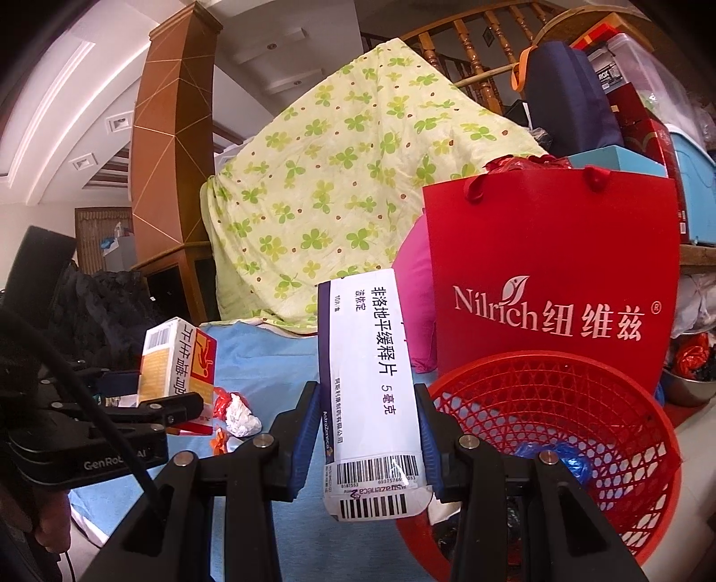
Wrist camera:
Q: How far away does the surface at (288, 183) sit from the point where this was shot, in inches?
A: 44.8 in
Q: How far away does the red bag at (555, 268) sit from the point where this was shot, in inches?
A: 8.8 in
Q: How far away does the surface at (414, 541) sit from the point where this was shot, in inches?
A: 4.3 in
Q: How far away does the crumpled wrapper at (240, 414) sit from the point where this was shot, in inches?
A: 15.4 in
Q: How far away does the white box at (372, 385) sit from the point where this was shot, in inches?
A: 4.3 in
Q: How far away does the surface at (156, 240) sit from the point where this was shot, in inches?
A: 41.1 in
